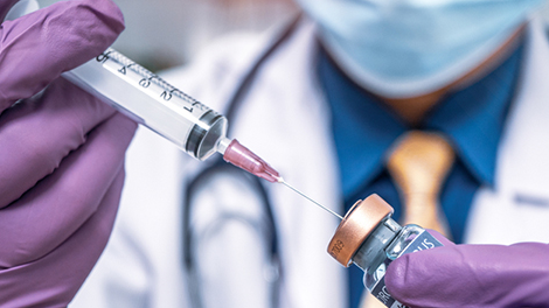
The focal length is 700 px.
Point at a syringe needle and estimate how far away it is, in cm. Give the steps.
Pixel: (306, 197)
Edge pixels: (278, 179), (344, 218)
Size in the image = sqrt((344 - 278)^2 + (218 - 179)^2) = 77 px
True size: about 2.2 cm
Depth = focal length * true size / size in the image = 700 * 2.2 / 77 = 20.0 cm
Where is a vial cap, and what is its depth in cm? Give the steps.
Pixel: (358, 228)
Edge pixels: (333, 257), (381, 198)
Size in the image = sqrt((381 - 333)^2 + (257 - 198)^2) = 76 px
True size: about 1.9 cm
Depth = focal length * true size / size in the image = 700 * 1.9 / 76 = 17.5 cm
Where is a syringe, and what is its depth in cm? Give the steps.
Pixel: (169, 113)
Edge pixels: (83, 64), (340, 216)
Size in the image = sqrt((340 - 83)^2 + (216 - 64)^2) = 299 px
True size: about 8.6 cm
Depth = focal length * true size / size in the image = 700 * 8.6 / 299 = 20.1 cm
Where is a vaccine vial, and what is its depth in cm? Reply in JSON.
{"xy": [377, 246], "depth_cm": 18.5}
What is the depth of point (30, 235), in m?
0.190
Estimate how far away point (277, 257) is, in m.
0.294
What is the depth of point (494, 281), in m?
0.179
